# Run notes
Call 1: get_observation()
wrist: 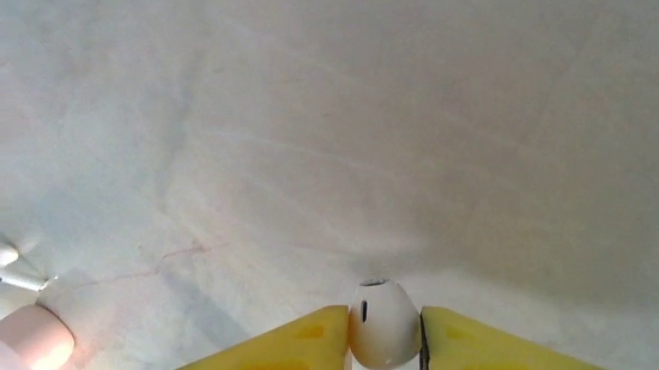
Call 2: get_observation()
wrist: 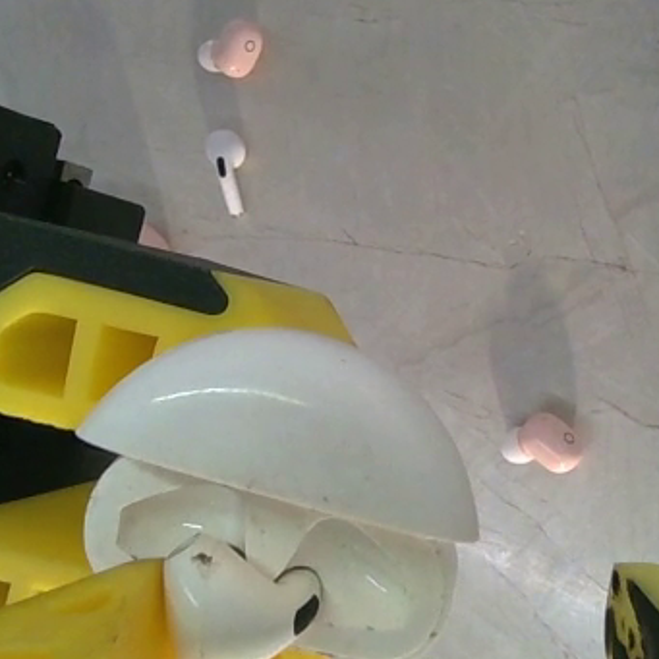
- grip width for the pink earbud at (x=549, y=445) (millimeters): 24
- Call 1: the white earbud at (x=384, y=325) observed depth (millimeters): 83
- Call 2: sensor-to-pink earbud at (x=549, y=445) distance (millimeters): 251
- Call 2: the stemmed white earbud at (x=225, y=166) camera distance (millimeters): 287
